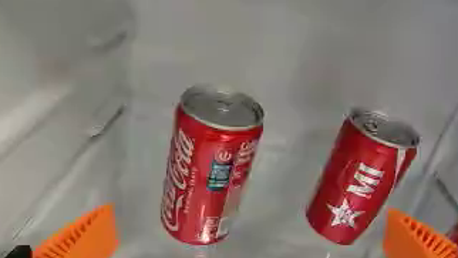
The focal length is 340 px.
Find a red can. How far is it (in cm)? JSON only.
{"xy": [374, 150], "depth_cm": 23.8}
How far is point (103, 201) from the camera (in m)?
0.370
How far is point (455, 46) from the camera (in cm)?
34.5
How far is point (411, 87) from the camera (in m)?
0.369
